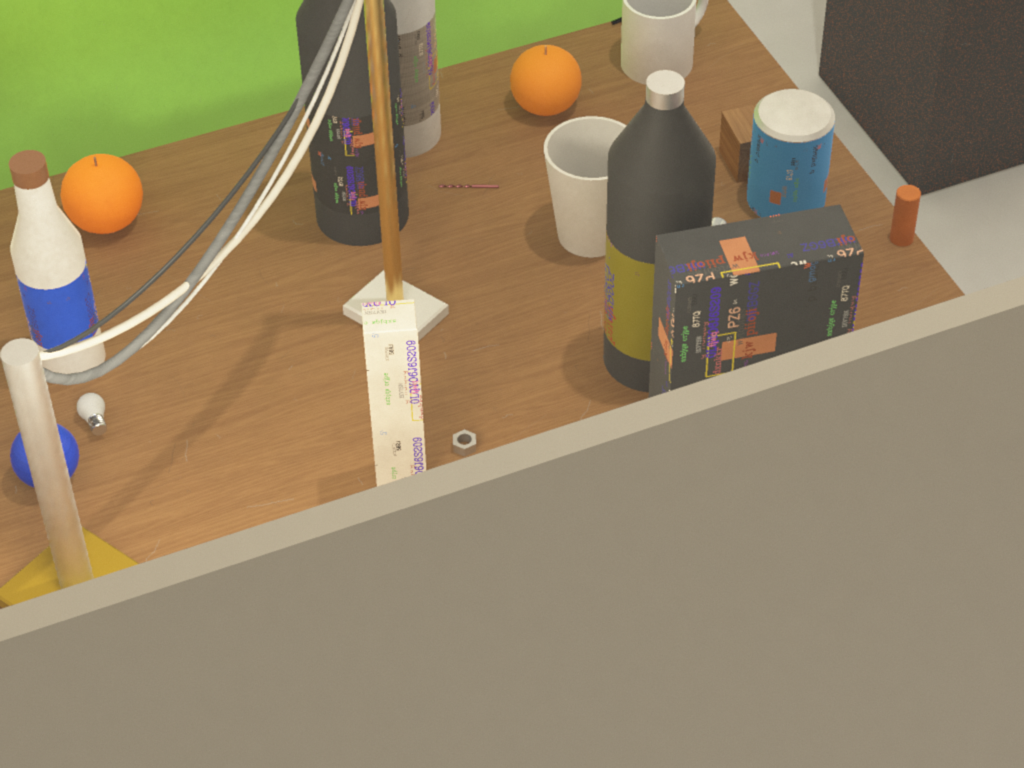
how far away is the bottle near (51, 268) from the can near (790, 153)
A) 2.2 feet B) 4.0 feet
A
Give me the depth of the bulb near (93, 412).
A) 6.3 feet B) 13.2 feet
A
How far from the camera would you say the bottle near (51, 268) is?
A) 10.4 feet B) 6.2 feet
B
